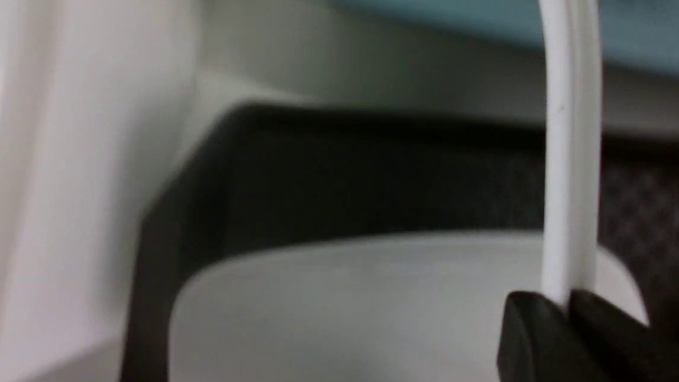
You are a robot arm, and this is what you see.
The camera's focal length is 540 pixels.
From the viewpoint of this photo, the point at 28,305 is 236 mm away.
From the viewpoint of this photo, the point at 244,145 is 291 mm away.
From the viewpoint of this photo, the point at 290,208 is 281 mm away.
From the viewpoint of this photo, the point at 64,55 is 224 mm away.
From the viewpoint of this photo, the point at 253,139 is 290 mm away.
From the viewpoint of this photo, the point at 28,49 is 207 mm away.
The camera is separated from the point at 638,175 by 243 mm.
